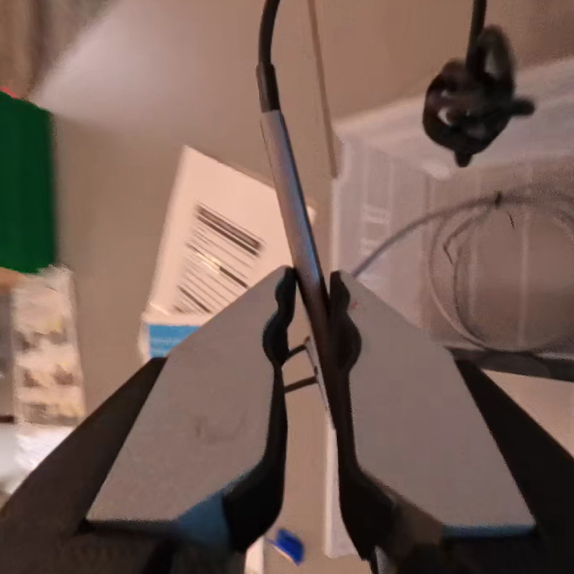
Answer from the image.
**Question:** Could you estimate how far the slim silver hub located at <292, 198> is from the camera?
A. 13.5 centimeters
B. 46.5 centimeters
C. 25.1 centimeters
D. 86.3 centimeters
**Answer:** A. 13.5 centimeters

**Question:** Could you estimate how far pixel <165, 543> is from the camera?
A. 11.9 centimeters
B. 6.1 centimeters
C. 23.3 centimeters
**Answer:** B. 6.1 centimeters

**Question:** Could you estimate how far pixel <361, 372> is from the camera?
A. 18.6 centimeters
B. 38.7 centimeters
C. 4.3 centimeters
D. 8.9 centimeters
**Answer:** D. 8.9 centimeters

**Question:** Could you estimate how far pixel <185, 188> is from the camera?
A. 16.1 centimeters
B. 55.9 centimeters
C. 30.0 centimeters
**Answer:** B. 55.9 centimeters

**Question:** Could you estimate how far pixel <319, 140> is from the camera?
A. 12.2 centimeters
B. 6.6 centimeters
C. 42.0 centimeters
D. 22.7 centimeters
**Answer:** C. 42.0 centimeters

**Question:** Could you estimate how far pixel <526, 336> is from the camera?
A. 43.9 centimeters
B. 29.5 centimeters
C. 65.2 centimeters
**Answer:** B. 29.5 centimeters

